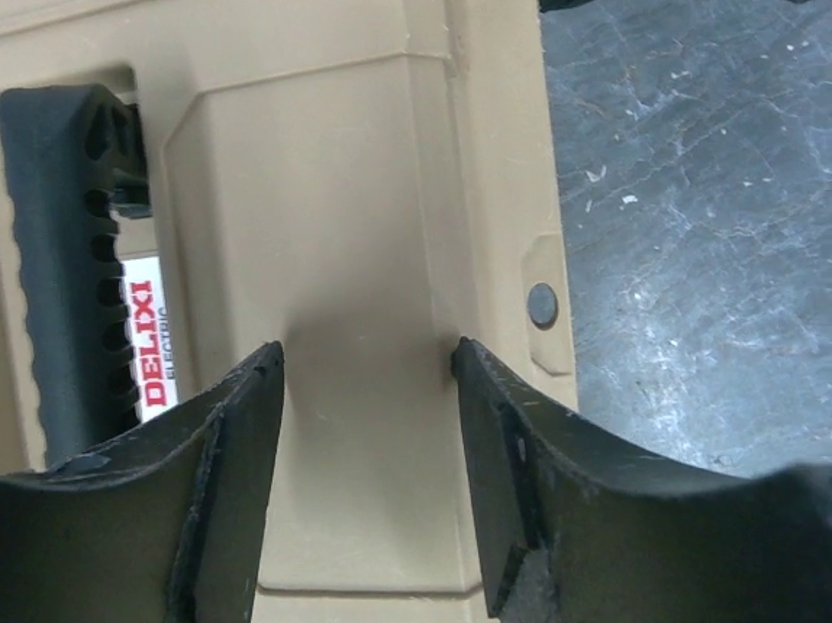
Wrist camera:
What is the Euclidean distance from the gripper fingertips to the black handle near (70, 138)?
8.6 cm

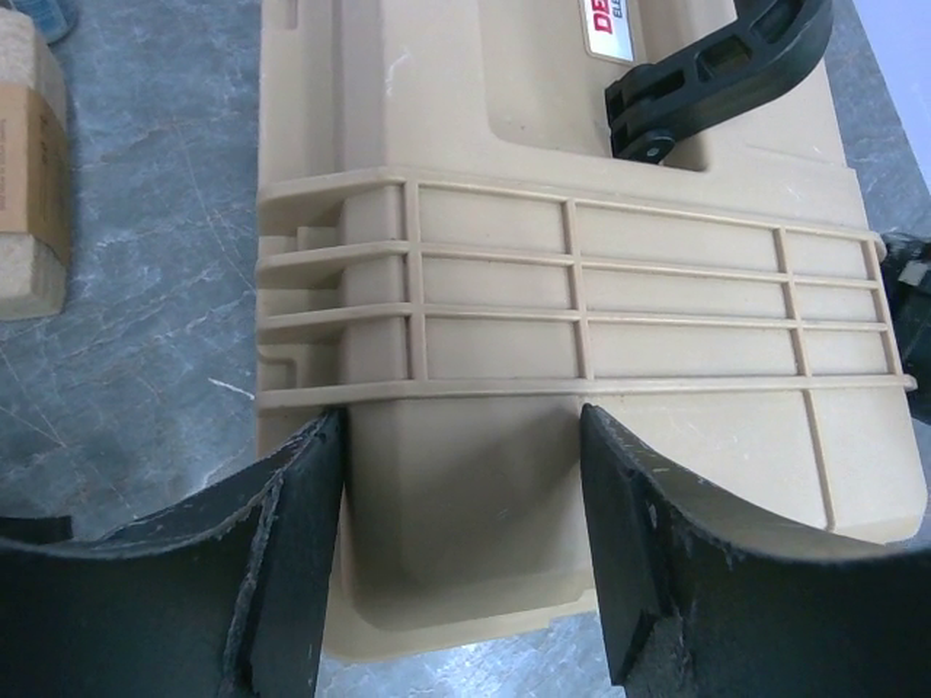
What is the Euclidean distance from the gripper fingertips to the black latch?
13.1 cm

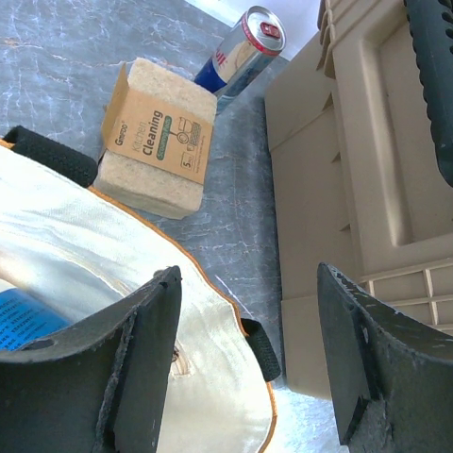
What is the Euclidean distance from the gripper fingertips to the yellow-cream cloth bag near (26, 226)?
10.9 cm

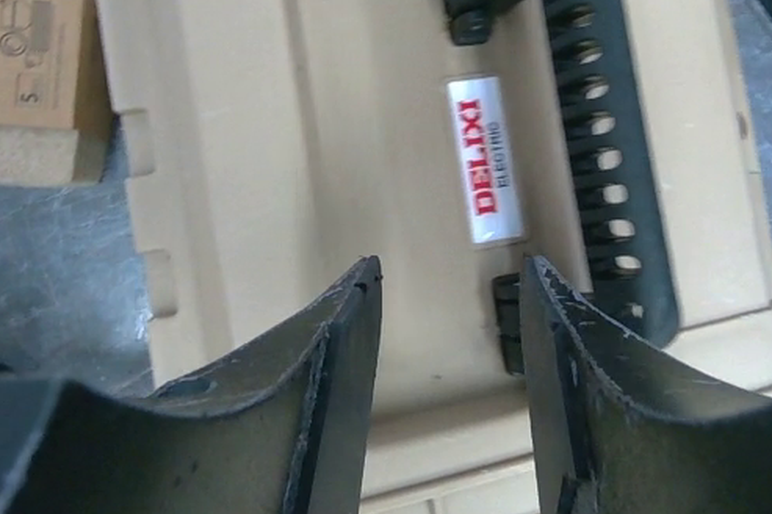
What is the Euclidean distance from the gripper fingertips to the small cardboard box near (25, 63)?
29.5 cm

